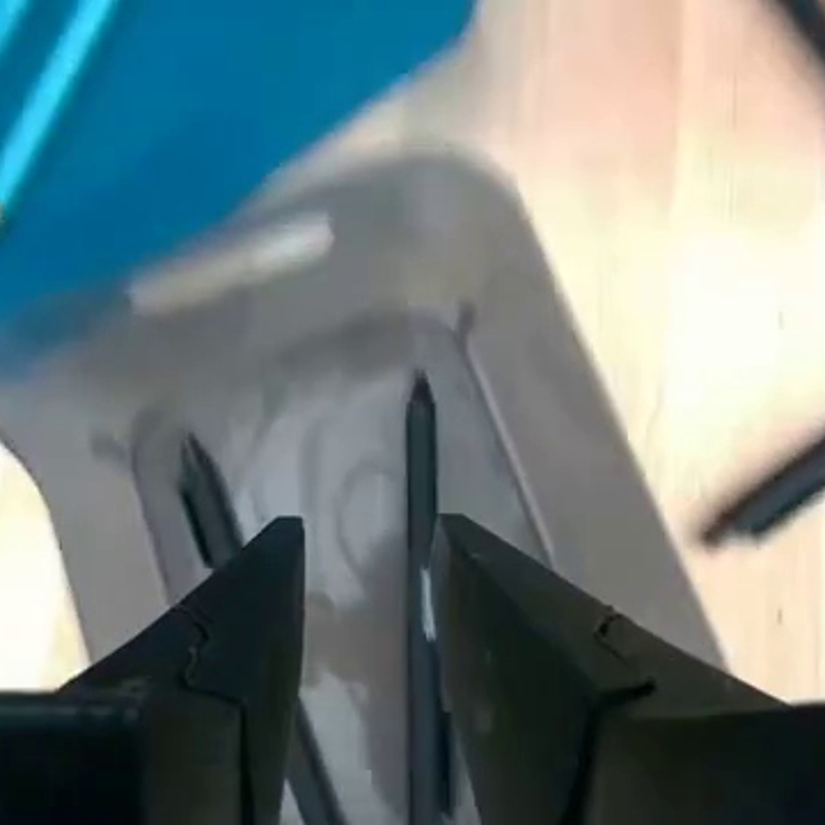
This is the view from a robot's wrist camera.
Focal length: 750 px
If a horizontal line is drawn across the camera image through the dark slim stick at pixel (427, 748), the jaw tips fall above it.
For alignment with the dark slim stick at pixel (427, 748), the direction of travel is right.
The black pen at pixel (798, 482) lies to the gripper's right.
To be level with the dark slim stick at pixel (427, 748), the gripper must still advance 7.9 cm.
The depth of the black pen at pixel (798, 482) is 21.9 cm.
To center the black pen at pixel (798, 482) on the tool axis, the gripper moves 13.7 cm to the right and 3.7 cm down.
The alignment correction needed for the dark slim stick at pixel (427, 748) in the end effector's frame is 2.6 cm to the right and 11.3 cm down.
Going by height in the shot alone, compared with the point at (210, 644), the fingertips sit higher.
